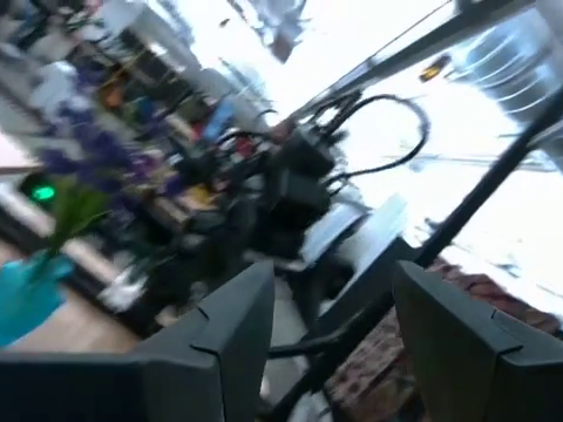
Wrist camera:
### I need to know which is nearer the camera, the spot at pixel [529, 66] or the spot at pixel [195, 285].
Pretty sure it's the spot at pixel [195, 285].

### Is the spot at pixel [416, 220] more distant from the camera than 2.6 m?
Yes.

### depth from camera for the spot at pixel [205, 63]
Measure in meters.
It's 4.928 m away.

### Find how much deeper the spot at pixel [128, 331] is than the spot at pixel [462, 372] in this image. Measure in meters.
0.664 m more distance.

